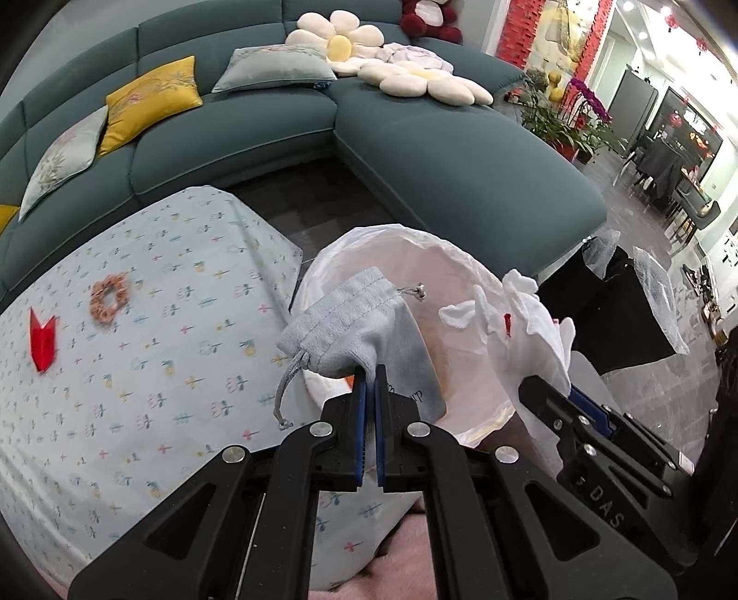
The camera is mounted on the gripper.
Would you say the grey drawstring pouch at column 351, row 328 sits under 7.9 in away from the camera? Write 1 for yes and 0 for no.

1

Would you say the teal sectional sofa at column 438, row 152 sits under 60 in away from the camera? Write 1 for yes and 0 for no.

1

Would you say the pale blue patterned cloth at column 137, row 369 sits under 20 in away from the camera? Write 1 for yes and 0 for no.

1

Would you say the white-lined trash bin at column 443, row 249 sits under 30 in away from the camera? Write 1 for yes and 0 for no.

1

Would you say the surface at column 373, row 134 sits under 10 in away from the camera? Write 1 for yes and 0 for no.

0

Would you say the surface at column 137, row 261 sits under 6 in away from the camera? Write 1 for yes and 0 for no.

0

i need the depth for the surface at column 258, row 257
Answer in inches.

13.8

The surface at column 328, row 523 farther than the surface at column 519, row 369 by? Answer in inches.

1.8

